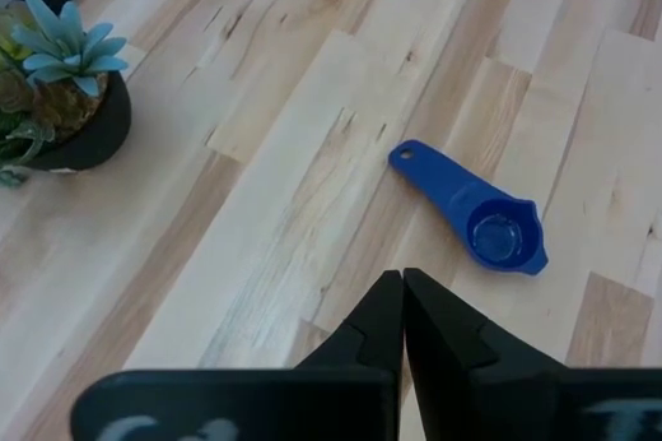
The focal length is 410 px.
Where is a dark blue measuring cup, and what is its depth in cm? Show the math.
Location: (493, 218)
Opposite edges: (409, 180), (545, 253)
Size in the image = sqrt((545 - 409)**2 + (253 - 180)**2) = 154 px
Actual size ~ 10.6 cm
Depth = focal length * actual size / size in the image = 410 * 10.6 / 154 = 28.2 cm
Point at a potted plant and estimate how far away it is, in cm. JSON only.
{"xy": [41, 97], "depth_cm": 23.1}
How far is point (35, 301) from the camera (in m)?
0.282
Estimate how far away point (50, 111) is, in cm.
23.5
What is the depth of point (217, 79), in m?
0.346
